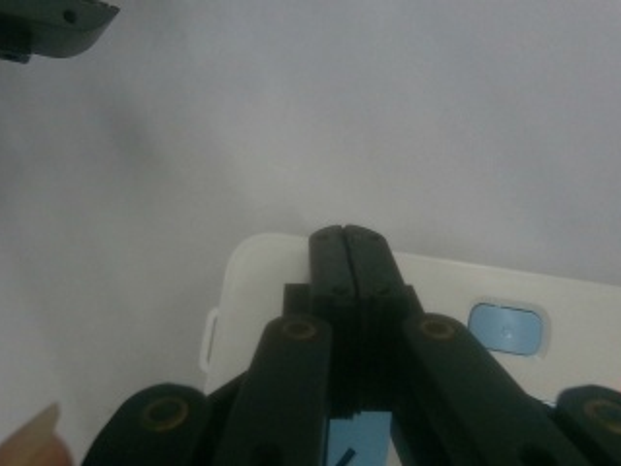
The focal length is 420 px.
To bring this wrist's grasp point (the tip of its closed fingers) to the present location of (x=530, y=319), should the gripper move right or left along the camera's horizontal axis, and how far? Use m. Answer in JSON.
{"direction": "right", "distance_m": 0.048}

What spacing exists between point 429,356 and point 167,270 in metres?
0.10

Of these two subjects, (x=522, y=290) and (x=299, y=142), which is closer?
(x=522, y=290)

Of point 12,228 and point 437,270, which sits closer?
point 437,270

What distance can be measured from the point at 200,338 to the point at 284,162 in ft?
0.22

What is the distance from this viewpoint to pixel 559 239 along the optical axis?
13.8 centimetres

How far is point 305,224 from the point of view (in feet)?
0.47

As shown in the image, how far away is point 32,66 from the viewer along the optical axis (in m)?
0.15

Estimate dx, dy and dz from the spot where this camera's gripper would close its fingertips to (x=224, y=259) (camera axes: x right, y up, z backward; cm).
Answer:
(-3.7, -0.2, -3.1)

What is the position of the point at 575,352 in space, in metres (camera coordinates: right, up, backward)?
(0.066, -0.030, -0.106)

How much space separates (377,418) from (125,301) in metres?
0.09

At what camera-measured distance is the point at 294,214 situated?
14.3 centimetres

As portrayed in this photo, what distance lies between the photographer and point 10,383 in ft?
0.47

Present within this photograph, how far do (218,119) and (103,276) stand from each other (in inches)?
2.65

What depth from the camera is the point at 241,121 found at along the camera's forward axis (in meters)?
0.15

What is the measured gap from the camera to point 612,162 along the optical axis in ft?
0.46

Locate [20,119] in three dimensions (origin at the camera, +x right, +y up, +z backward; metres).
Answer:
(-0.105, 0.041, -0.151)

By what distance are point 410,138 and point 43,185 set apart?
13.0 cm

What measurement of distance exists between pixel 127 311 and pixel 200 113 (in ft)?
0.24

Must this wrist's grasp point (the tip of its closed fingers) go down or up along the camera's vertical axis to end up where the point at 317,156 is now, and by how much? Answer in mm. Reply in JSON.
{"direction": "up", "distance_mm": 33}

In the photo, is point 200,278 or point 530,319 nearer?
point 530,319

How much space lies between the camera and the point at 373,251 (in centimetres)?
8.9

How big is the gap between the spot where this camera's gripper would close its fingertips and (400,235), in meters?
0.04

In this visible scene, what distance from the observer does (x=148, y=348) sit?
0.14 meters

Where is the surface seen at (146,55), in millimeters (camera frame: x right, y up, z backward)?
(-59, 64, -151)
